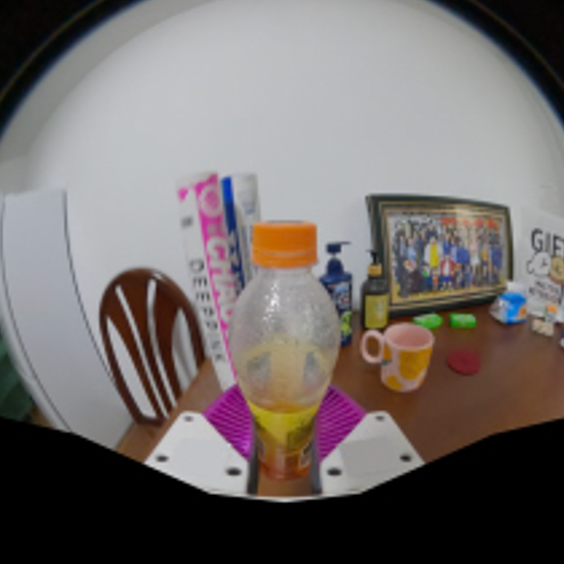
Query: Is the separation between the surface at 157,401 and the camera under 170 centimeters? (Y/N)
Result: Y.
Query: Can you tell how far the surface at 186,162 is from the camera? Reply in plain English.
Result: Somewhere near 64.7 centimeters.
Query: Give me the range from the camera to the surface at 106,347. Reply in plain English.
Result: It's about 64.2 centimeters away.
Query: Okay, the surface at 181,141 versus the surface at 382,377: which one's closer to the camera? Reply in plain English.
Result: The closer one is the surface at 382,377.
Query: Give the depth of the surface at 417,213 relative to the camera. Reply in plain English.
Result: It's 59.2 centimeters away.
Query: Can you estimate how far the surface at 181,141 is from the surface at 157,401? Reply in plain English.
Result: Straight line: 92.8 centimeters.
